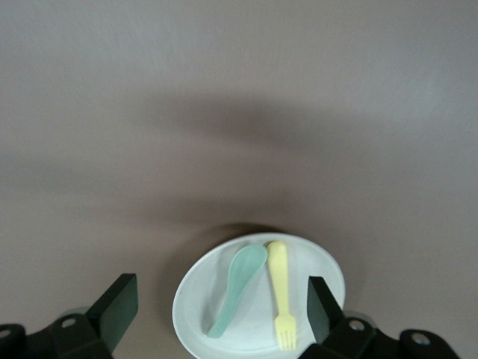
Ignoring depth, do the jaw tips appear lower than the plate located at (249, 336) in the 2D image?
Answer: no
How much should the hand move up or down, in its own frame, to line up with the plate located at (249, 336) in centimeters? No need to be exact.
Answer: 15 down
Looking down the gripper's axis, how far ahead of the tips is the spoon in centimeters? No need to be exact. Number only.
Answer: 15
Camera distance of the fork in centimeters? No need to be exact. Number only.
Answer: 37
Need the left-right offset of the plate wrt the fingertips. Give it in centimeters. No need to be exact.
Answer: 2 to the right
